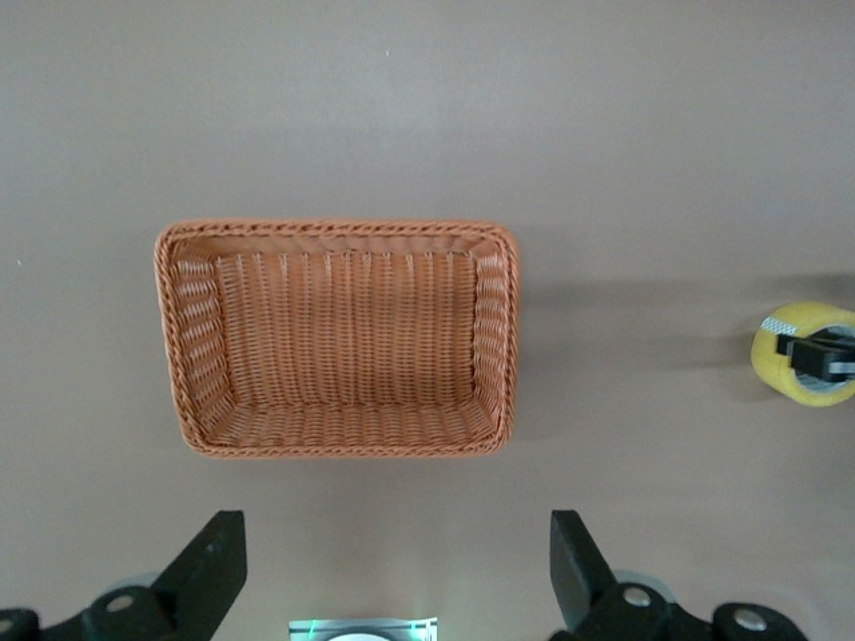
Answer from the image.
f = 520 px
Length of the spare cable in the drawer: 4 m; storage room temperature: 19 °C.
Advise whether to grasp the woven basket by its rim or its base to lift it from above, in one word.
Rim
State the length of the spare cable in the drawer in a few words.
4 m
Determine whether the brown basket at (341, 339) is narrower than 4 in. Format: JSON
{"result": false}
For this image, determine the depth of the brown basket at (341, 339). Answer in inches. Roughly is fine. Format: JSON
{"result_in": 22}
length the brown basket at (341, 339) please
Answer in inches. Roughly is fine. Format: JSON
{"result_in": 13}
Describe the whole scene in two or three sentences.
An empty, rectangular woven basket in a brownish-orange colour sits on a plain grey surface. A yellow roll-shaped object with a black piece across it is at the right edge, partly cut off. Two black gripper fingers reach in from the bottom, with part of a pale, shiny object between them at the edge.
